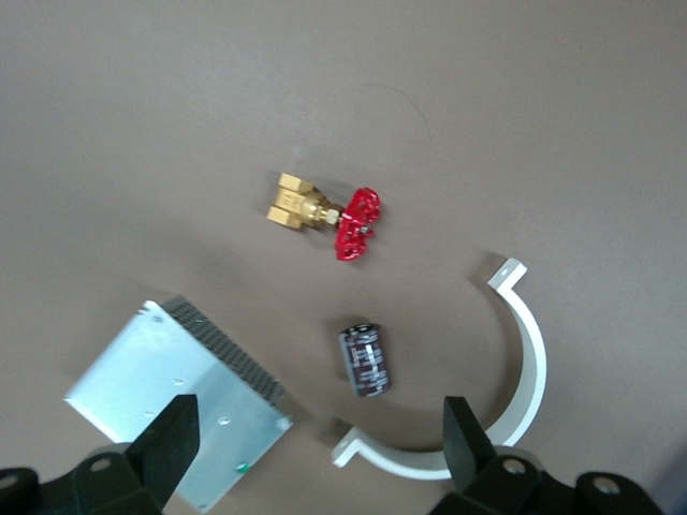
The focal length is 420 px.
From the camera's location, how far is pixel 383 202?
1.006 ft

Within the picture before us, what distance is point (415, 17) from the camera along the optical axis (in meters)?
0.291

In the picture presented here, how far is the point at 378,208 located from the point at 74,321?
0.824ft

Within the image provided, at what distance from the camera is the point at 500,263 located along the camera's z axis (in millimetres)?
311

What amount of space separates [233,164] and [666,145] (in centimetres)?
31.5

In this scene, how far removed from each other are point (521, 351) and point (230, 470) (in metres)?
0.233

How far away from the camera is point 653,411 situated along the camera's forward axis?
0.323 m

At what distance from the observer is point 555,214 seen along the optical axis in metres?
0.306

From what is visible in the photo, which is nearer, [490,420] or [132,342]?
[132,342]

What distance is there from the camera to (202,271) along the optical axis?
1.036 feet

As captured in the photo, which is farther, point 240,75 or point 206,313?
point 206,313

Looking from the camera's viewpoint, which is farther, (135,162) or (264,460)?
(264,460)

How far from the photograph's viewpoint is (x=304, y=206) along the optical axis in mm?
282

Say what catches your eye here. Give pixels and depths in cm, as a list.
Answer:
- white bracket (526, 354): 31.1 cm
- electrolytic capacitor (365, 358): 29.7 cm
- red-handled brass valve (321, 212): 28.3 cm
- grey metal box (204, 379): 28.6 cm

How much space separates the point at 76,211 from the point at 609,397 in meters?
0.434

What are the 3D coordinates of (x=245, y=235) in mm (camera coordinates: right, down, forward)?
(-76, -20, 312)

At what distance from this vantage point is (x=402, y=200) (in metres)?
0.307

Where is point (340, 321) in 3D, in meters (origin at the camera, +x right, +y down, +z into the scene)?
(-0.005, 0.045, 0.319)
